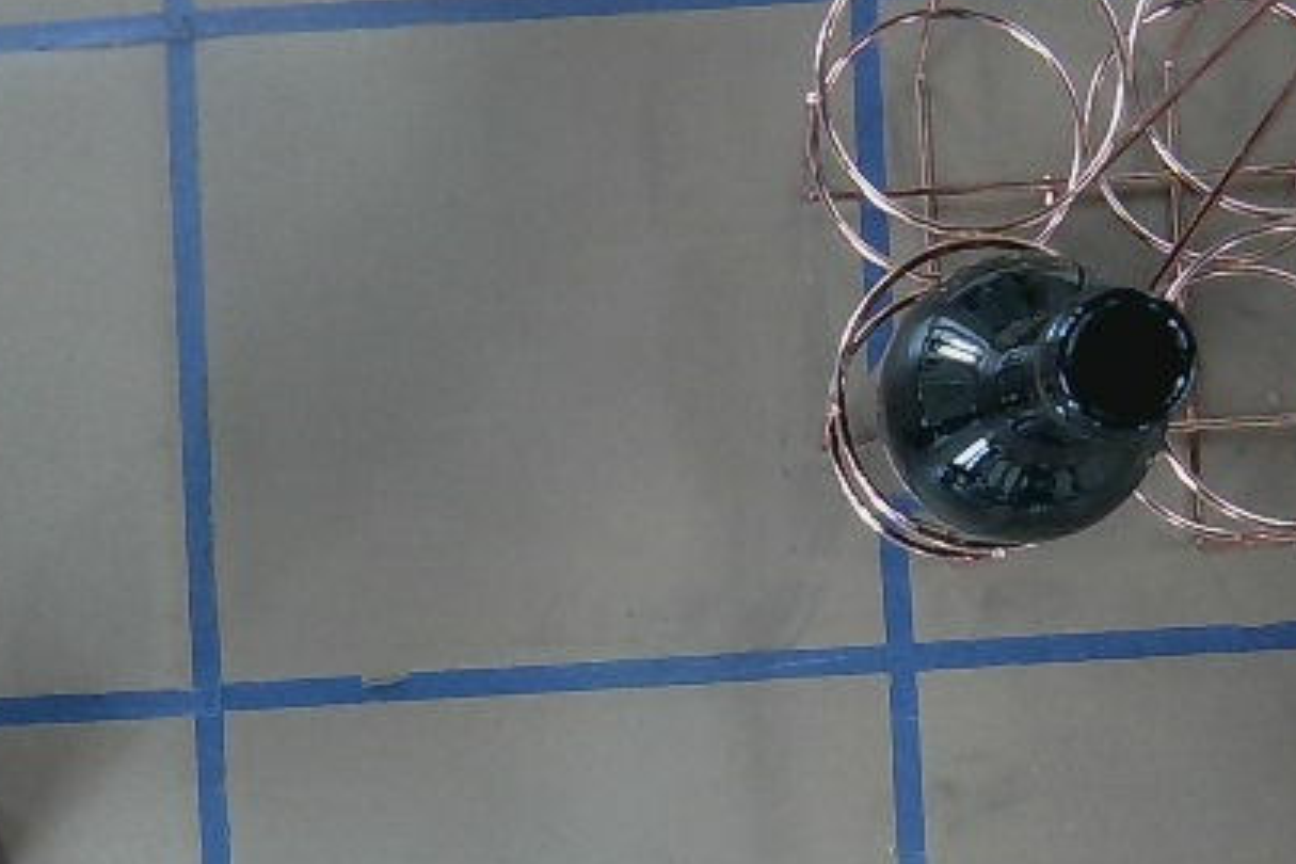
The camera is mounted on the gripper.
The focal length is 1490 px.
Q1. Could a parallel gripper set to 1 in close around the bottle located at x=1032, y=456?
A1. no

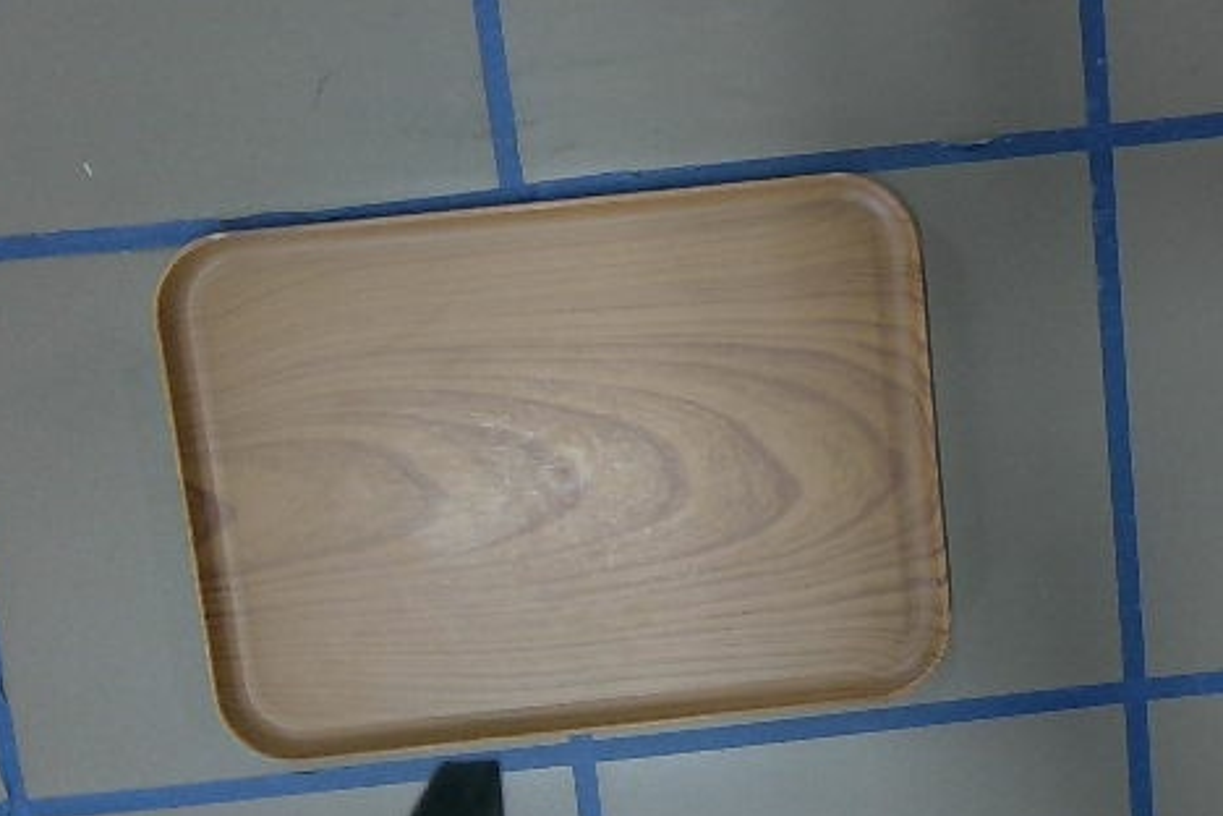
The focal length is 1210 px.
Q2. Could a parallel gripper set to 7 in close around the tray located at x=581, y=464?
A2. no

